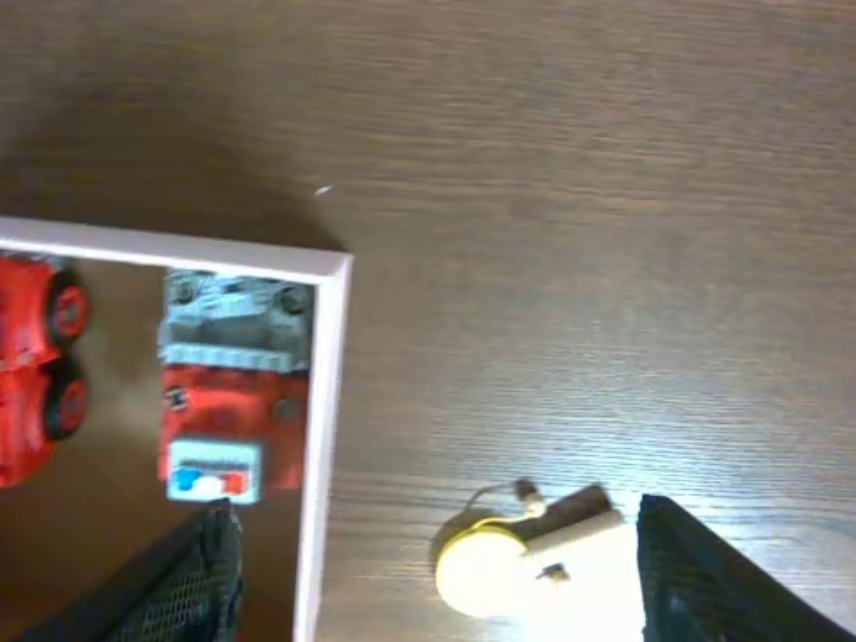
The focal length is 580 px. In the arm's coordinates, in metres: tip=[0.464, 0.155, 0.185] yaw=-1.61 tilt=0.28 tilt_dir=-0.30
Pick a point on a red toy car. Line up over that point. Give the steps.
Red toy car: at (18, 395)
Where the gripper would land: (394, 329)
Offset right in the picture ≈ -0.150 m
Offset up in the picture ≈ -0.018 m
Picture right, in the arm's axes = (cos(yaw), sin(yaw)) = (cos(-1.61), sin(-1.61)) = (-0.039, -0.999)
Picture up, in the arm's axes = (-sin(yaw), cos(yaw)) = (0.999, -0.039)
Move = offset right × picture right + offset up × picture up = -0.150 × (-0.039, -0.999) + (-0.018) × (0.999, -0.039) = (-0.012, 0.151) m
Target = tip + move = (0.464, 0.155) + (-0.012, 0.151) = (0.452, 0.306) m
Distance to move = √((-0.012)² + 0.151²) = 0.151 m
Already lined up (within 0.02 m)? 0.151 ≥ 0.02, so no
